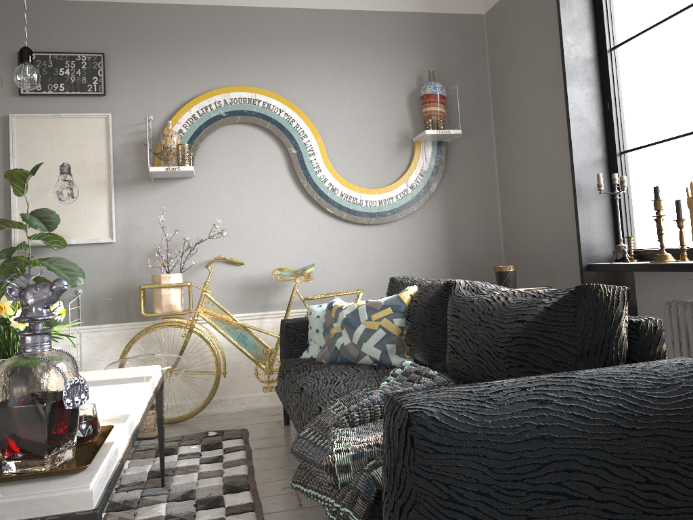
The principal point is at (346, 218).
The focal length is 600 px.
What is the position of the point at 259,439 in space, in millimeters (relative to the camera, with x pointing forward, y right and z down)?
(3085, -448, 1137)

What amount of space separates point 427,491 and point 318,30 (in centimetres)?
343

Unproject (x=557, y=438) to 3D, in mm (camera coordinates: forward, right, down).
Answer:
(1270, 447, 465)

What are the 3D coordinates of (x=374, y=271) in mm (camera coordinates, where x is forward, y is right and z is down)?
(4039, 189, 351)

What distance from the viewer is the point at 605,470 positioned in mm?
1281

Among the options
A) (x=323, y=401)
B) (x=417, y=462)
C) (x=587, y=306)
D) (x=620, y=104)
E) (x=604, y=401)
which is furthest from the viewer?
(x=620, y=104)

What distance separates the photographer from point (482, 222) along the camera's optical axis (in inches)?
167

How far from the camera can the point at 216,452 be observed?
2.86m

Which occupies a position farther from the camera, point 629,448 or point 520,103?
point 520,103

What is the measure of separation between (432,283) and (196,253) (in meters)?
1.72

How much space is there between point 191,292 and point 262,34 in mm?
1757

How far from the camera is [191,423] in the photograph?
3499 millimetres

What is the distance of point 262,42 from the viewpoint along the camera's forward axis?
4.00 meters

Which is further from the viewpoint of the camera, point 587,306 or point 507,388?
point 587,306

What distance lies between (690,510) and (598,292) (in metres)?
0.55

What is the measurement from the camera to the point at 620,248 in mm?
3152

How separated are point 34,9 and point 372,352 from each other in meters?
2.97

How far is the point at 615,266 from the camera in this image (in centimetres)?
307

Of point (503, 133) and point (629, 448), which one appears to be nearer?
point (629, 448)

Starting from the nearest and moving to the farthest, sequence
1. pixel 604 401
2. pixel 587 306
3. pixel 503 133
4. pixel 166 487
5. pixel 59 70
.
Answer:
pixel 604 401
pixel 587 306
pixel 166 487
pixel 59 70
pixel 503 133

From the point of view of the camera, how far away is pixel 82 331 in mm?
3603

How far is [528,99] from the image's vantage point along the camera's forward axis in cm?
383

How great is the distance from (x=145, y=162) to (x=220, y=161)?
46 cm
